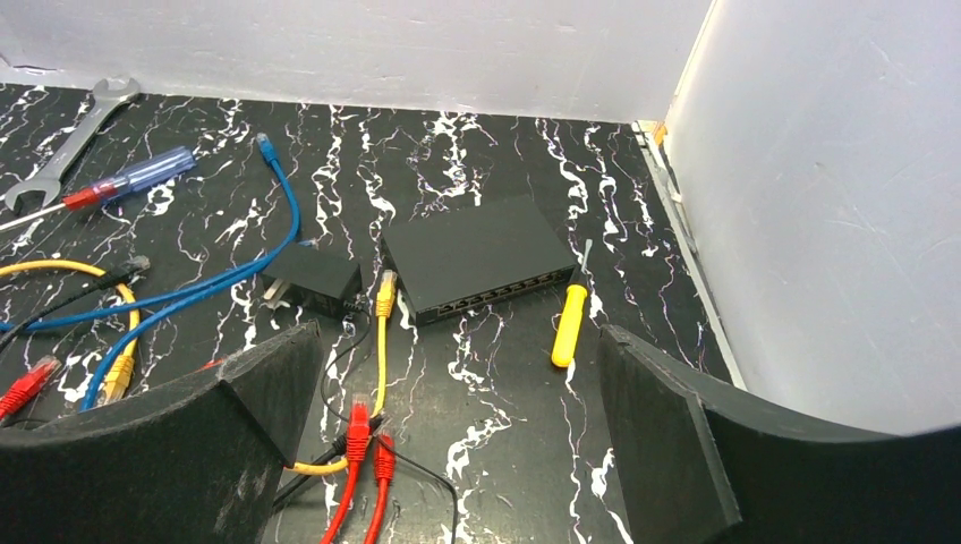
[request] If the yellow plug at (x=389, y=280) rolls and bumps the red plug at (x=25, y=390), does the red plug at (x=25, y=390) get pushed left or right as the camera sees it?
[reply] left
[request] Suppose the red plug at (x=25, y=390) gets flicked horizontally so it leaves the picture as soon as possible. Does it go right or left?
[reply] left
